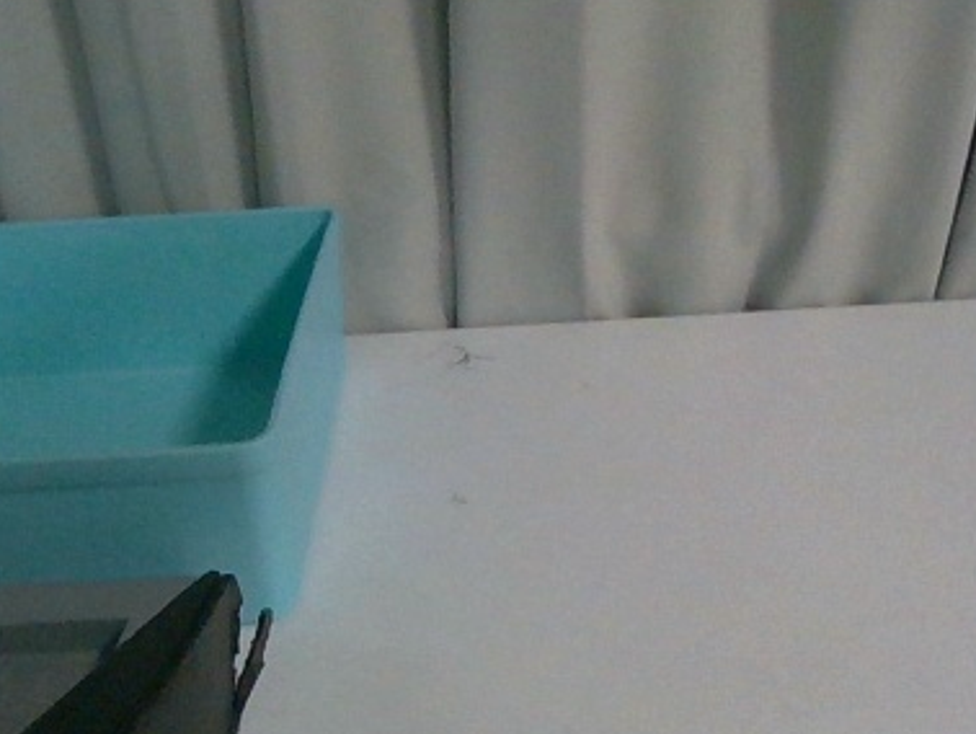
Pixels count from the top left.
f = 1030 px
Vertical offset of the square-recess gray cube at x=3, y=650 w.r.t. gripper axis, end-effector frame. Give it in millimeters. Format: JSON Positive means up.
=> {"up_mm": -201}
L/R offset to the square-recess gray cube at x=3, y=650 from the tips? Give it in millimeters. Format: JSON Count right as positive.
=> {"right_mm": -194}
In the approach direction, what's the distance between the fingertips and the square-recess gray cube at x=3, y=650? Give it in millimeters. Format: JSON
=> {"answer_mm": 181}
